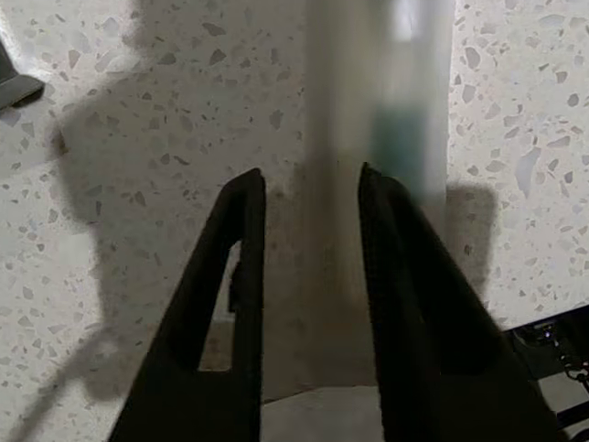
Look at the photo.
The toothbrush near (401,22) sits fourteen centimetres from the camera.
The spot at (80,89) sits sixteen centimetres from the camera.
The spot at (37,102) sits sixteen centimetres from the camera.
